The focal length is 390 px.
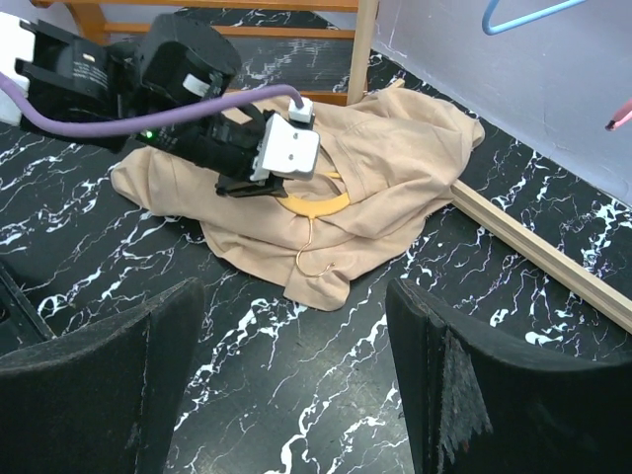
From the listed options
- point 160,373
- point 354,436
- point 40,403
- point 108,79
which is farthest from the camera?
point 354,436

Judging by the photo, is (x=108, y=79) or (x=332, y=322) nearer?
(x=108, y=79)

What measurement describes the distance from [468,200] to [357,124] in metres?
0.191

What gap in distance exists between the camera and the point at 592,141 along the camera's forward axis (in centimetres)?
59.1

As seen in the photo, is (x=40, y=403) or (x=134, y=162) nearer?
(x=40, y=403)

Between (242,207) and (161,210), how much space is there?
117 millimetres

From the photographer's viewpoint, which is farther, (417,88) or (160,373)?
(417,88)

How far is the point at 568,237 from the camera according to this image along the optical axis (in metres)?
0.567

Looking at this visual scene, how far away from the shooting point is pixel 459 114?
591mm

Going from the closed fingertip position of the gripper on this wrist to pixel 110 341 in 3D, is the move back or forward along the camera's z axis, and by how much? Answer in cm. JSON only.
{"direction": "back", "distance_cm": 6.3}

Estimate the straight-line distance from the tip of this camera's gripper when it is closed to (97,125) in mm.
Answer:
227

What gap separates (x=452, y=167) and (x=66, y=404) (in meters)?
0.530

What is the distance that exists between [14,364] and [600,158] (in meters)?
0.740

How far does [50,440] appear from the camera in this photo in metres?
0.063

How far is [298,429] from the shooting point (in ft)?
1.455

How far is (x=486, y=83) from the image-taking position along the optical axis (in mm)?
648

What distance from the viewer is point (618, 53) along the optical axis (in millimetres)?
502

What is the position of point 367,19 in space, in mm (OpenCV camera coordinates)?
(62, -270, 470)

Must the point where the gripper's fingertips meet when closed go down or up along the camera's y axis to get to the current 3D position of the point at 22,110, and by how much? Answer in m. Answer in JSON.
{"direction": "up", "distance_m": 0.109}

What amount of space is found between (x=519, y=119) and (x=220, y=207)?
0.510 m

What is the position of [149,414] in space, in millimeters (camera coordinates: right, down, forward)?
(-43, 45, 100)

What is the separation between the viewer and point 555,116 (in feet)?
1.977

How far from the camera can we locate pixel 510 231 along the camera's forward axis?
0.534m

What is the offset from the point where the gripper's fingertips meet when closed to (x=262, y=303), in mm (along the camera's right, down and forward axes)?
(-63, 66, 360)

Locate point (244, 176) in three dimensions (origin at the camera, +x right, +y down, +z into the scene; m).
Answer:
(-0.073, -0.065, 0.394)

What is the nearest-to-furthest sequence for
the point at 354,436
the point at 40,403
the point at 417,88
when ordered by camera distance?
the point at 40,403, the point at 354,436, the point at 417,88

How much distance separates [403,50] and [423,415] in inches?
29.28
